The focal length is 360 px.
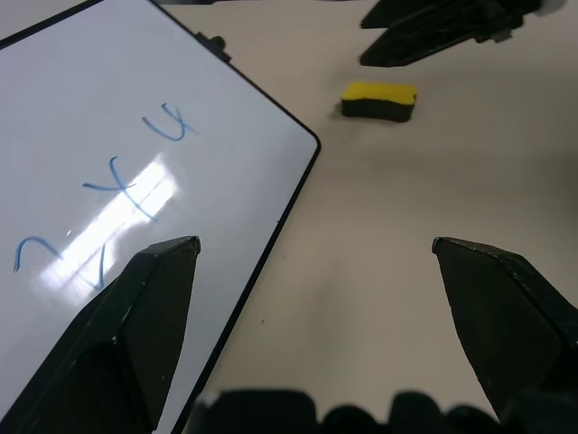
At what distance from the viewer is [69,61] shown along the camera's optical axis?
0.218 metres

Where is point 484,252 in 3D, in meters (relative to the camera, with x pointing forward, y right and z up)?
(0.079, 0.044, -0.008)

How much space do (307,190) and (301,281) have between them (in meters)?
0.082

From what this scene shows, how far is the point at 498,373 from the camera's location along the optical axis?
0.072 meters

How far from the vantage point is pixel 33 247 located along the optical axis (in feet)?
0.548

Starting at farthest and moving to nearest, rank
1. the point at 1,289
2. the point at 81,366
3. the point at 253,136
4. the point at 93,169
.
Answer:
the point at 253,136 → the point at 93,169 → the point at 1,289 → the point at 81,366

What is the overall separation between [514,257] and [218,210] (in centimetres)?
17.7

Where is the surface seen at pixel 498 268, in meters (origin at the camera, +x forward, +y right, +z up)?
(0.073, 0.044, -0.011)

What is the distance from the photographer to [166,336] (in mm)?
75

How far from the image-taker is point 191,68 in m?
0.263

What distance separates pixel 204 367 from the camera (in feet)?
0.596

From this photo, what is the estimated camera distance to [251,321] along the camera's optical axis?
21.3cm

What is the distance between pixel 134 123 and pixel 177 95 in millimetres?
41

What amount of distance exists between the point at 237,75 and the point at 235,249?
0.150 metres

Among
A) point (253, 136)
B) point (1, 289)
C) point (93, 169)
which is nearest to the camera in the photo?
point (1, 289)

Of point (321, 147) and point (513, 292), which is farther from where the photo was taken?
point (321, 147)

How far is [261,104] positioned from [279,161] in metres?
0.054

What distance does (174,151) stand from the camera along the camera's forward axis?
227 mm

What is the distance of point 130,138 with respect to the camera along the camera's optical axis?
0.705ft

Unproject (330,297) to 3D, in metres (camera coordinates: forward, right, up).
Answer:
(0.221, 0.026, -0.049)

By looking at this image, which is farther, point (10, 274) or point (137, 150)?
point (137, 150)

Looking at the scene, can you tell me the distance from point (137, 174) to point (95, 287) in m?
0.069

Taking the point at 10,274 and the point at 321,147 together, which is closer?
the point at 10,274
